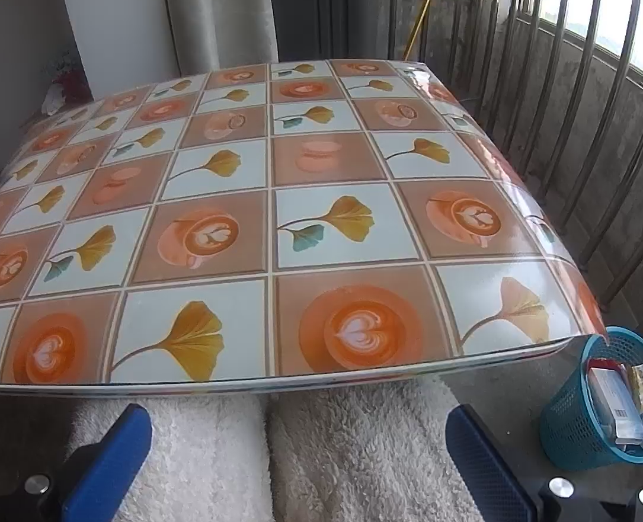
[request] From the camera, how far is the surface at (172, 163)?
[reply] Maybe 31.9 centimeters.
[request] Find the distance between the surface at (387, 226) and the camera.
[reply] 24.7 centimeters from the camera.
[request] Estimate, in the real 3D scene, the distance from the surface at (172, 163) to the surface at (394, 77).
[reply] Approximately 34.4 centimeters.
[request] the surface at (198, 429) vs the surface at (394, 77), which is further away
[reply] It would be the surface at (394, 77).
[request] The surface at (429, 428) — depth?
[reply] It's roughly 20.2 centimeters from the lens.
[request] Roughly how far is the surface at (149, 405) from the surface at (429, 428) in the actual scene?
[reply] Close to 16.7 centimeters.
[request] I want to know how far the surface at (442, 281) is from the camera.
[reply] Maybe 21.1 centimeters.
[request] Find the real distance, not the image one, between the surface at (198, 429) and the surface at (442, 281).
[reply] Best guess: 16.5 centimeters.
